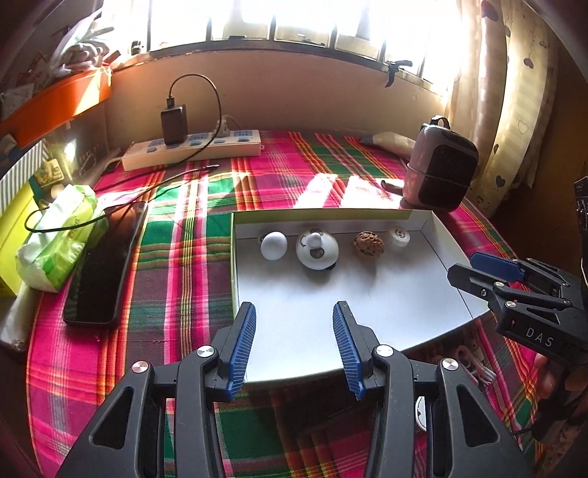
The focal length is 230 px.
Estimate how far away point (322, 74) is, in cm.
40.4
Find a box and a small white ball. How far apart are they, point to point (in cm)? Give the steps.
Box: at (401, 294), depth ≈ 19.9 cm
Small white ball: at (274, 244), depth ≈ 19.6 cm
Gap in the image plane ≈ 13.0 cm
Depth gap = 19.9 − 19.6 = 0.3 cm
Distance = √(gap in the image plane² + depth gap²) = √(13.0² + 0.3²) = 13.0 cm
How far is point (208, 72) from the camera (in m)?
0.35
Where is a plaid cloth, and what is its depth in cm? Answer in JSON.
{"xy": [178, 284], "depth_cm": 18.1}
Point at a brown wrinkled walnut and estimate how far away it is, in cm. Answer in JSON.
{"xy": [368, 244], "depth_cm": 20.6}
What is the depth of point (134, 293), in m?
0.17
